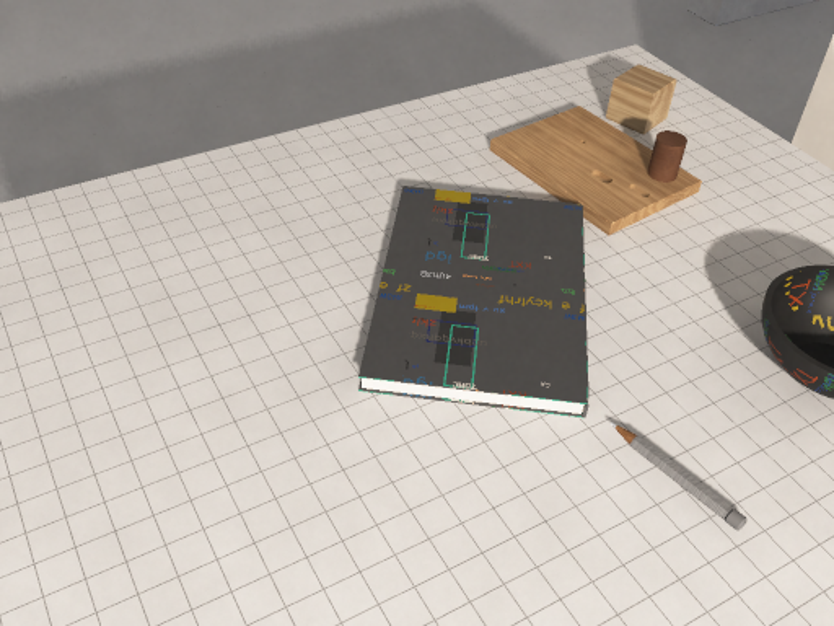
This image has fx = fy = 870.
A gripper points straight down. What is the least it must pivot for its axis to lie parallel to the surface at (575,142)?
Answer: 89°
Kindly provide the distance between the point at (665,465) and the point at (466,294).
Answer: 0.164m
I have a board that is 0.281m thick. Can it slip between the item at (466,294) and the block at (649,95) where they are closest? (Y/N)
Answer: N
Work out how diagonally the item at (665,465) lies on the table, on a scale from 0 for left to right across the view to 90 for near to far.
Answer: 49°
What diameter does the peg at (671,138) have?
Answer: 0.023m
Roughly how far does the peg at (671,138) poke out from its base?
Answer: 0.031m
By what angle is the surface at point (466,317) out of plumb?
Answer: 90°
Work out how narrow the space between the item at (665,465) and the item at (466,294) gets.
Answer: 0.014m
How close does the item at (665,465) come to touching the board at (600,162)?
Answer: 0.181m
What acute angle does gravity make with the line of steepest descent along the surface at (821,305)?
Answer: 37°
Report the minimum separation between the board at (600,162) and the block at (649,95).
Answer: 0.018m
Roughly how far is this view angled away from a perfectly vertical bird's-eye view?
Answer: 47°
